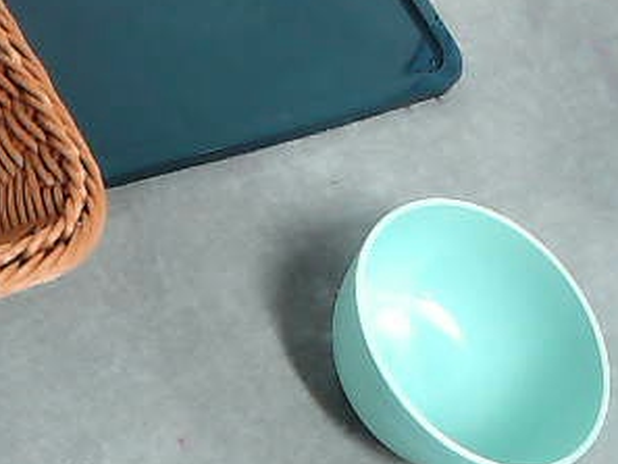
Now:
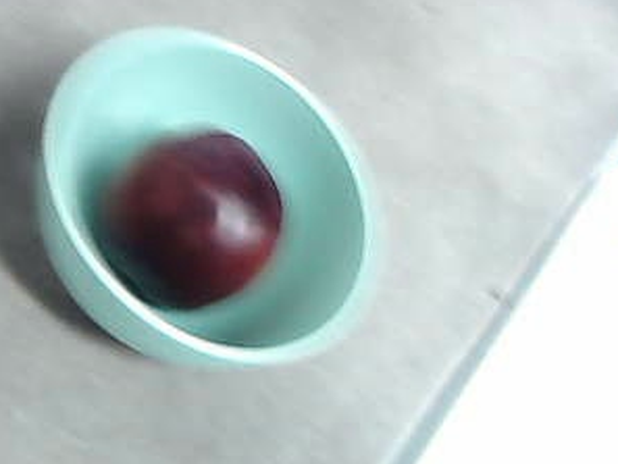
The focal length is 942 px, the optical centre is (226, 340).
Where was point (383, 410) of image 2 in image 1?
out of view
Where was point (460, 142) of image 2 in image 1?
out of view
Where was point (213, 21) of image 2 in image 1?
[488, 215]
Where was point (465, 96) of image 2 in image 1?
out of view
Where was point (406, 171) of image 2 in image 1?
out of view
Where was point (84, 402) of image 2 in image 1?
out of view
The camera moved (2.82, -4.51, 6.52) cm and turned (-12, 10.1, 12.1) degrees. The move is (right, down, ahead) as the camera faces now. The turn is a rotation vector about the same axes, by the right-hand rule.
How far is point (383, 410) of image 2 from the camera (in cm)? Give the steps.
In image 1: out of view, so can't triangulate
Depth by eye ≈ 38.2 cm
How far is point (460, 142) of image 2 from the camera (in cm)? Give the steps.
In image 1: out of view, so can't triangulate
Depth by eye ≈ 46.2 cm
